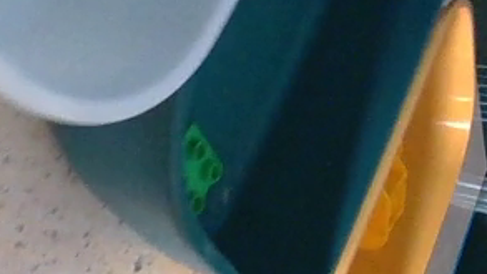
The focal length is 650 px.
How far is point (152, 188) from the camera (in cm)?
18.0
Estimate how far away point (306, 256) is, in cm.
28.9
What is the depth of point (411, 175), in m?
0.45
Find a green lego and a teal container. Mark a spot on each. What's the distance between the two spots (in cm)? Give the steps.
Green lego: pixel (205, 170), depth ≈ 26.6 cm
Teal container: pixel (245, 175), depth ≈ 32.3 cm
Difference in the image plane ≈ 2.2 cm
Depth difference = 32.3 − 26.6 = 5.7 cm
Total distance = √(difference in the image plane² + depth difference²) = √(2.2² + 5.7²) = 6.1 cm
